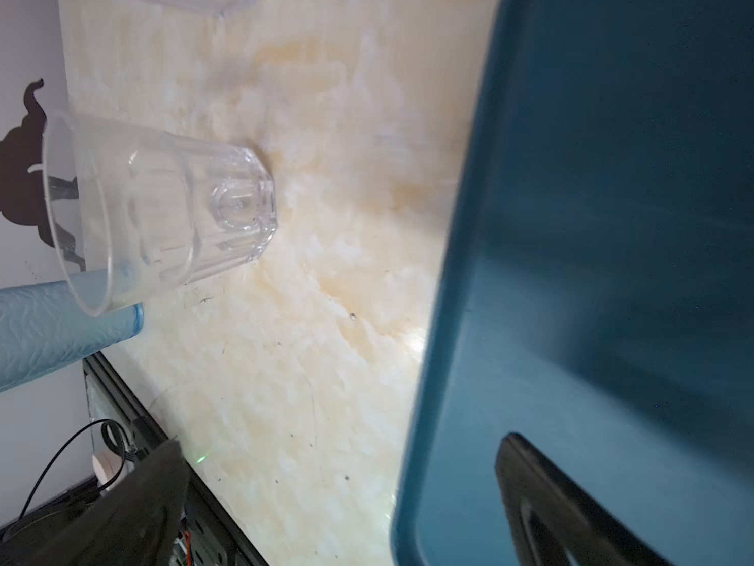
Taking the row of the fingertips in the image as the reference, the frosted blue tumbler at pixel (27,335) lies above it.
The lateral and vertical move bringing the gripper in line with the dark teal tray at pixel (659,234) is 3.4in right and 2.1in up.
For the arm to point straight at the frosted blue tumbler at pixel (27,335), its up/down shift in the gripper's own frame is 3.4in down.
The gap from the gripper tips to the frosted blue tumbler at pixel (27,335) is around 12.7in.
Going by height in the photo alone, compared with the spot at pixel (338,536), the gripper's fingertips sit higher.
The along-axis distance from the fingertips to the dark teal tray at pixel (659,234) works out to 1.0in.
